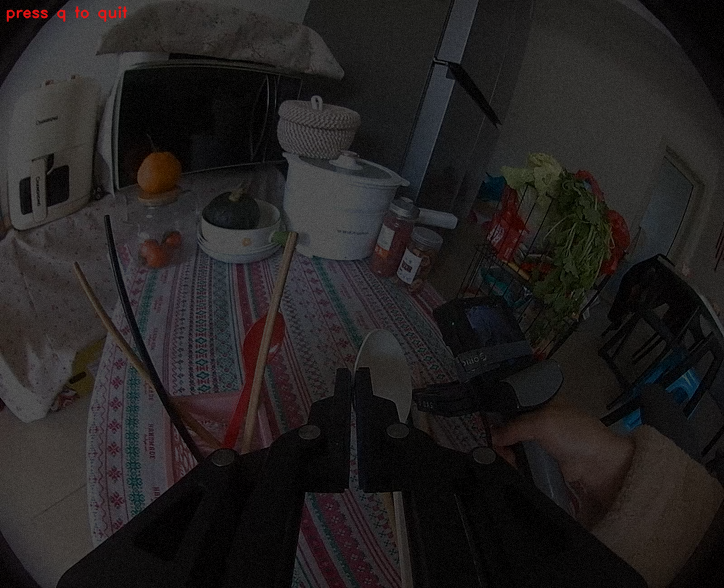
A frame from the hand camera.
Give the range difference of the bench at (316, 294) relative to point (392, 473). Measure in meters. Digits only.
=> 0.40
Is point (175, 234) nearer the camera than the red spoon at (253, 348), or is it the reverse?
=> red spoon at (253, 348)
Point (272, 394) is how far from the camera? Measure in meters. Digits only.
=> 0.30
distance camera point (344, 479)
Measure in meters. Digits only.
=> 0.07
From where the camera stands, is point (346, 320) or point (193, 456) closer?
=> point (193, 456)
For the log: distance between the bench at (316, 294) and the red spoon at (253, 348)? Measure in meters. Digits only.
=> 0.29
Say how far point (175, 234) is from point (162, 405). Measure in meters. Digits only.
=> 0.36
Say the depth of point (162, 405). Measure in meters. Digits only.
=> 0.24
